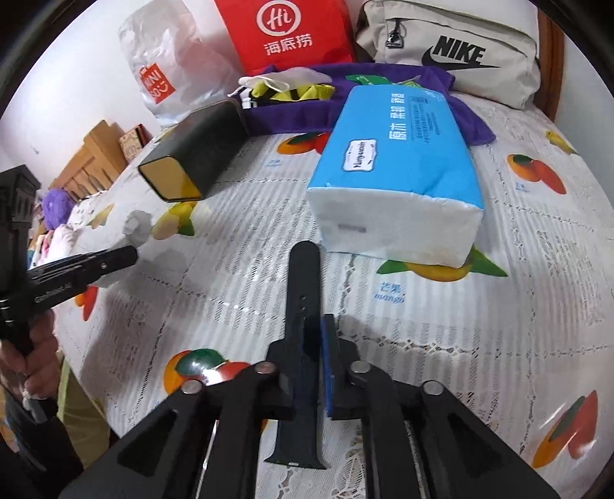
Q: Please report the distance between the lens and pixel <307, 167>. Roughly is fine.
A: Pixel <307, 167> has a depth from the camera of 21cm.
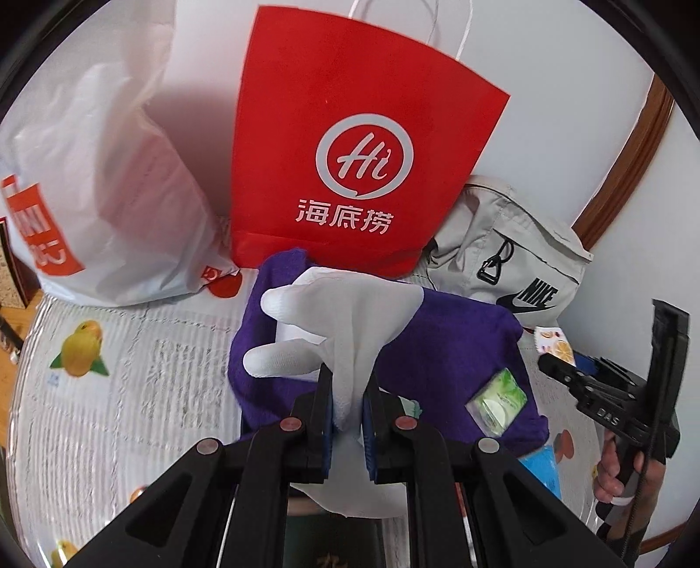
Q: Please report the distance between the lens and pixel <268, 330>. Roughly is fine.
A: Pixel <268, 330> has a depth from the camera of 22cm.
